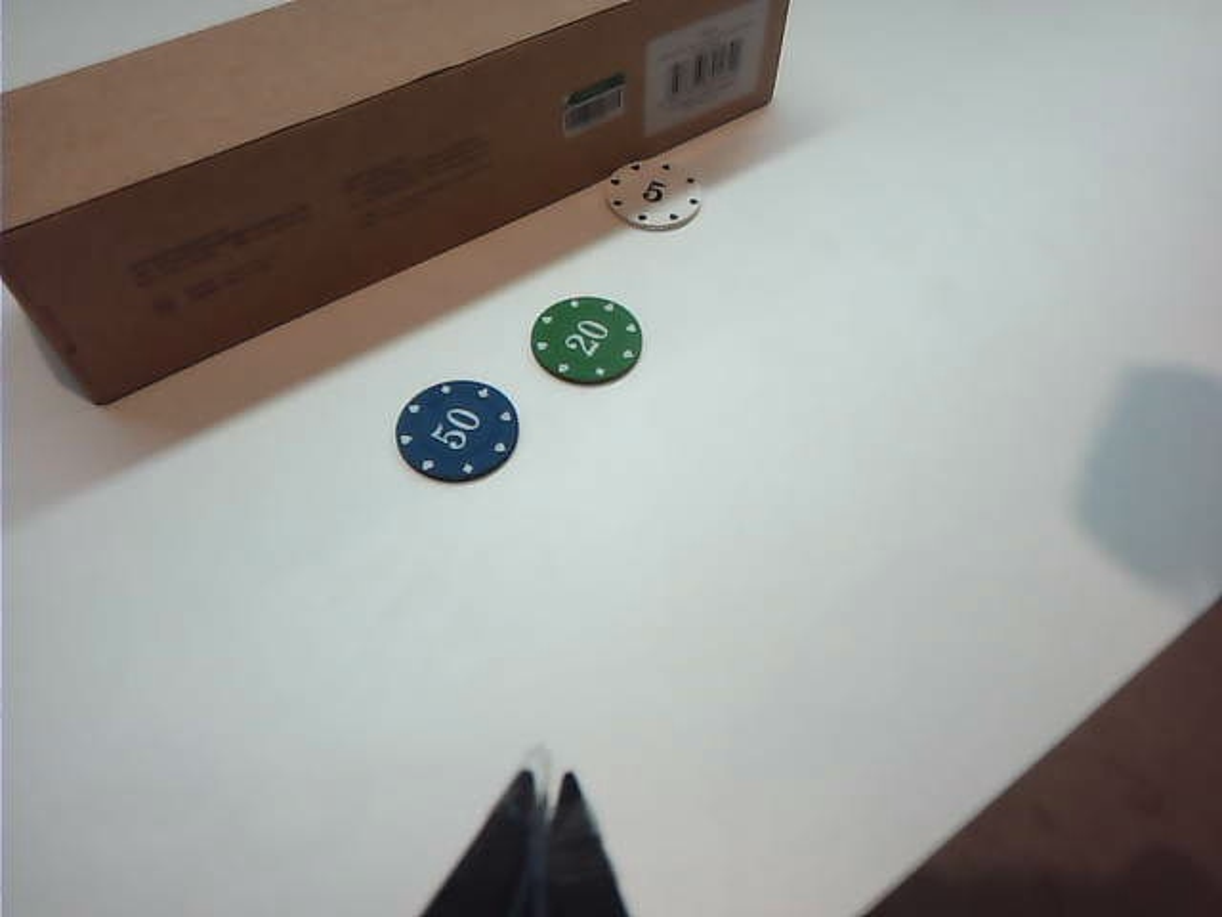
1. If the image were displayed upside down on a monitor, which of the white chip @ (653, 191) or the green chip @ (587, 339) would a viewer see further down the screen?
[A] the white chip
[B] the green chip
A
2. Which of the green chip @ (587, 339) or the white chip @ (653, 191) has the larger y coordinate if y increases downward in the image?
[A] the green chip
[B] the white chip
A
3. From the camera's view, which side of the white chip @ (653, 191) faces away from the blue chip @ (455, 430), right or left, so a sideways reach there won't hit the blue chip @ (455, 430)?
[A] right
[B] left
A
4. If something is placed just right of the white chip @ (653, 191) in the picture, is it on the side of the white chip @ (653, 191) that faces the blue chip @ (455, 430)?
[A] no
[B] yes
A
